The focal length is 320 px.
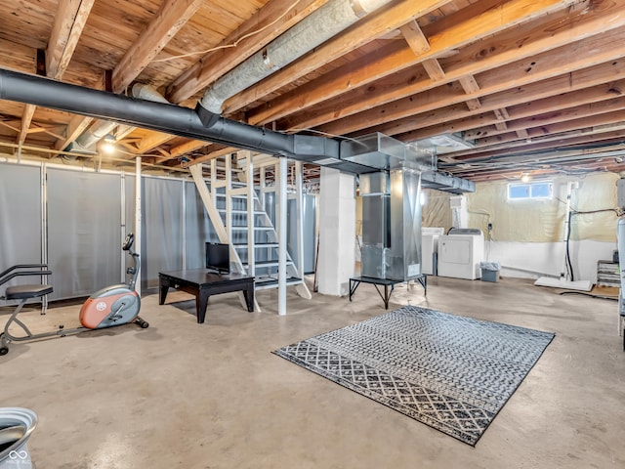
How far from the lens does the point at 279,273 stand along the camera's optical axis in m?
4.24

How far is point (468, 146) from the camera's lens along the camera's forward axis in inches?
174

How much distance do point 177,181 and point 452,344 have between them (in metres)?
5.31

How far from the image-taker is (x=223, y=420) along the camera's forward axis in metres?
1.96

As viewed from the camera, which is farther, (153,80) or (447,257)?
(447,257)

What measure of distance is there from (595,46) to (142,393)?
4.00 metres

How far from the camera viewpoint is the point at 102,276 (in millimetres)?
5137

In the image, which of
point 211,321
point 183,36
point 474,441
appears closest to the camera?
point 474,441

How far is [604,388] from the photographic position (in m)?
2.36

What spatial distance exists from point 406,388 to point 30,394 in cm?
270

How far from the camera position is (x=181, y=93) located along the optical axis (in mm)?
2855

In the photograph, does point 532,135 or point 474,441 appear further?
point 532,135

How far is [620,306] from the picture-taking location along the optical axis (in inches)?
127

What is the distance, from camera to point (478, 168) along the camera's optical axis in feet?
20.3

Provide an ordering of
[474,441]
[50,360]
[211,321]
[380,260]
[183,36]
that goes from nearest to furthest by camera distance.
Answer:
[474,441] → [183,36] → [50,360] → [211,321] → [380,260]

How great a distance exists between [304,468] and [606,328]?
412cm

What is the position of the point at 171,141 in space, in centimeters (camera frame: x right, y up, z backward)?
(-218, 144, -489)

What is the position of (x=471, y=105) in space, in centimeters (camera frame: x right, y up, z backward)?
(159, 130, -318)

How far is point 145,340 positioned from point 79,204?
118 inches

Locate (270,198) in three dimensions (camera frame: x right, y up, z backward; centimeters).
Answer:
(-96, 80, -713)

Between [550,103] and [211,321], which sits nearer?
[550,103]

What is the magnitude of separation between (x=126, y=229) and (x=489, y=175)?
7475 mm

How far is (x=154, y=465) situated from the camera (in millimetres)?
1590
